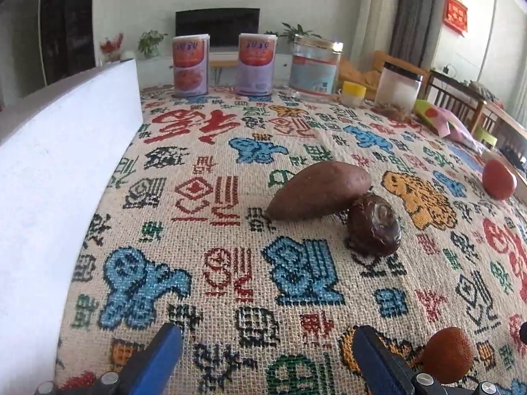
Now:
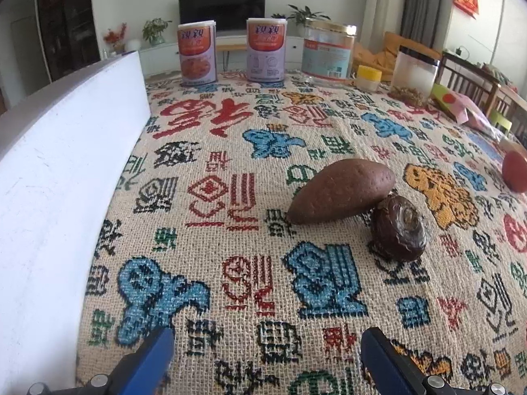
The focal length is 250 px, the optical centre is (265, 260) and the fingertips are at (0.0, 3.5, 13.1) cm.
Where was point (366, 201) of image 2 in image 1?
[341, 199]
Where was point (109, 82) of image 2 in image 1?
[104, 86]
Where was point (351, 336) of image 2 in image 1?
[328, 322]
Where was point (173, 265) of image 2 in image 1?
[158, 255]
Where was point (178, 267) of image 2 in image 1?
[162, 256]
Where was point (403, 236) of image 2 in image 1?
[378, 230]
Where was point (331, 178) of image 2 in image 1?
[308, 178]
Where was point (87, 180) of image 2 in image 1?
[81, 175]
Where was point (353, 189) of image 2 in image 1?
[329, 187]
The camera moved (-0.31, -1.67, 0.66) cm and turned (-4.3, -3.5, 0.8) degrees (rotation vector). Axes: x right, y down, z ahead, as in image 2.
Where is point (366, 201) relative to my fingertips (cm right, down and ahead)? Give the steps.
Match in image 1: (341, 199)
Lens distortion: small
With the camera's turn undone = (341, 199) rotated by (4.3, 3.5, -0.8) degrees = (359, 176)
Shift in y = 176 - 201 = -25 px
Pixels from centre = 176 - 260 = -84 px
Depth = (focal length * move down - pixels from centre * move ahead) / shift = (250 * (-1.67) - (-84) * 0.66) / (-25) = (-417.5 - (-55.44)) / (-25) = -362.06 / (-25) = 14.5 cm
Right of the camera ~ 6.3 cm
Down from the camera ~ -3.7 cm
Offset = (right, down, depth) - fingertips = (6.3, -3.7, 14.5) - (0.0, 3.5, 13.1) = (6.3, -7.2, 1.4) cm
Is that point where the fingertips would close? no
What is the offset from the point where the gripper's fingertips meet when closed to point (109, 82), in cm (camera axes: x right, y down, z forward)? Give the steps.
Match in image 1: (104, 86)
Lens distortion: too large to triangulate
Depth ~ 14.5 cm
Right of the camera ~ -13.7 cm
Down from the camera ~ -15.6 cm
Offset = (right, down, depth) - fingertips = (-13.7, -15.6, 14.5) - (0.0, 3.5, 13.1) = (-13.7, -19.1, 1.4) cm
Is that point where the fingertips would close? no
